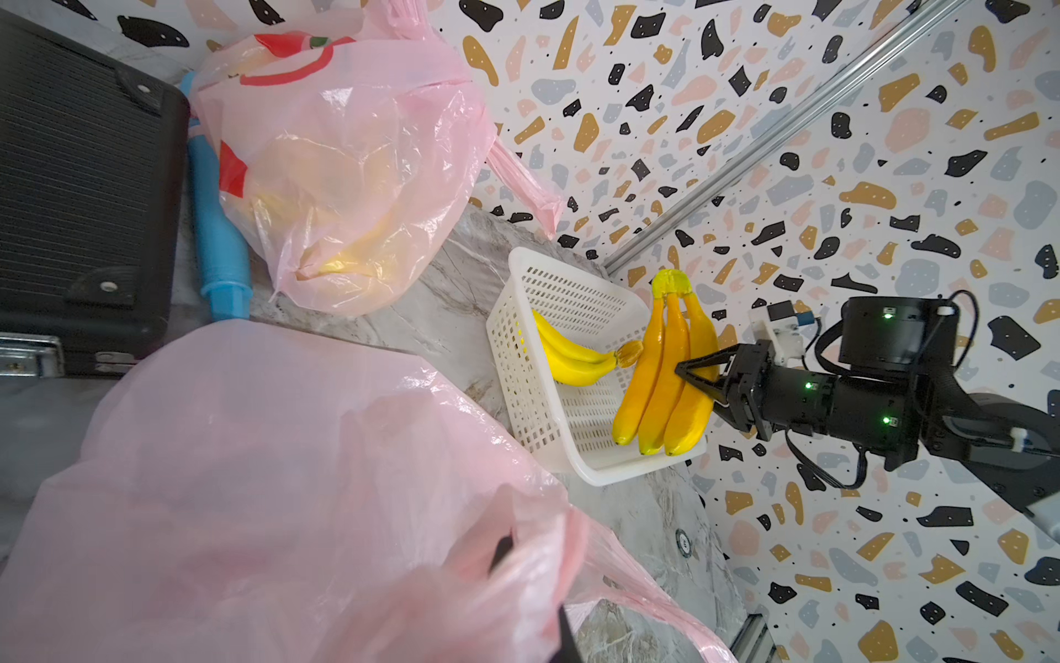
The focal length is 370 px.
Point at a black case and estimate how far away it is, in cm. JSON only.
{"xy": [94, 122], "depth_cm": 22.7}
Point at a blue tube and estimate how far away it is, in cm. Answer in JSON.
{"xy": [222, 245], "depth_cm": 27.5}
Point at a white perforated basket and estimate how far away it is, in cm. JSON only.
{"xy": [561, 417], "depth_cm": 35.2}
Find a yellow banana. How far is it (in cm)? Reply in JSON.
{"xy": [690, 417], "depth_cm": 42.2}
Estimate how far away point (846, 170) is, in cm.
64.6
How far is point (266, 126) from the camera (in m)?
0.242
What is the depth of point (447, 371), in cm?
41.5
